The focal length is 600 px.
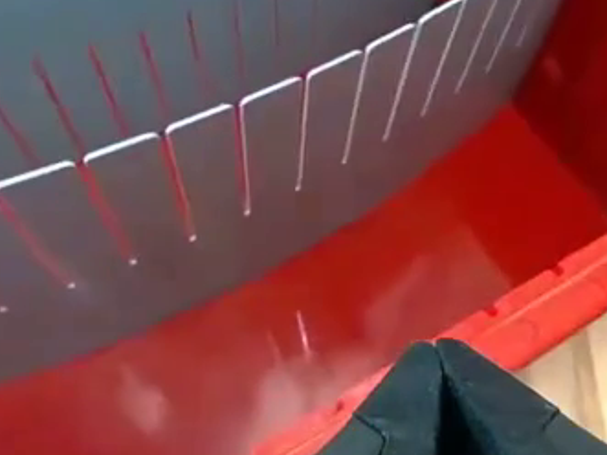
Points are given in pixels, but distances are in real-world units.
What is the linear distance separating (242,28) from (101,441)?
28.9 centimetres

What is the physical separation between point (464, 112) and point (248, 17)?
0.552 ft

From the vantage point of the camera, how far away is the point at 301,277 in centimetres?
41.6

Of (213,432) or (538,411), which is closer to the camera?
(538,411)

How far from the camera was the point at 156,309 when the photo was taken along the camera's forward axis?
1.255ft

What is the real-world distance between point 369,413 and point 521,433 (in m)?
0.018

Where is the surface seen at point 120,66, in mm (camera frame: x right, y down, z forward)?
(-114, -101, 404)

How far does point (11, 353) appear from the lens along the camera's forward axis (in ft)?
1.163

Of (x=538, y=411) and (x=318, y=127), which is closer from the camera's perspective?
(x=538, y=411)

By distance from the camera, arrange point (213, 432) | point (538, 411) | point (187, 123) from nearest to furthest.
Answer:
point (538, 411), point (187, 123), point (213, 432)

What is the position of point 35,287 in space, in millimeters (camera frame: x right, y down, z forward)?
(-129, 30, 308)

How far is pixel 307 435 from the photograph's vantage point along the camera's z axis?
17.5cm

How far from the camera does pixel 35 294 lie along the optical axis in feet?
1.027

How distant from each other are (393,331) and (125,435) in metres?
0.177

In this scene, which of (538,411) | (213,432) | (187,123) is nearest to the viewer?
(538,411)

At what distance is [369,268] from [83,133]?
8.36 inches

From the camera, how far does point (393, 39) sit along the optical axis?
28.7 cm

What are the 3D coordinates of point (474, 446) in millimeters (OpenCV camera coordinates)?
(22, 28, 72)

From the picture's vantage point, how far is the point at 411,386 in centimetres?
7.9

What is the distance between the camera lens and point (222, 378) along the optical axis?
0.381 meters

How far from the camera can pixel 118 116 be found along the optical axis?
42.9 centimetres

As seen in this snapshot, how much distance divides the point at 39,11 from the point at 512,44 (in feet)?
0.944

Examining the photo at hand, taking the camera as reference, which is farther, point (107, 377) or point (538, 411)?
point (107, 377)
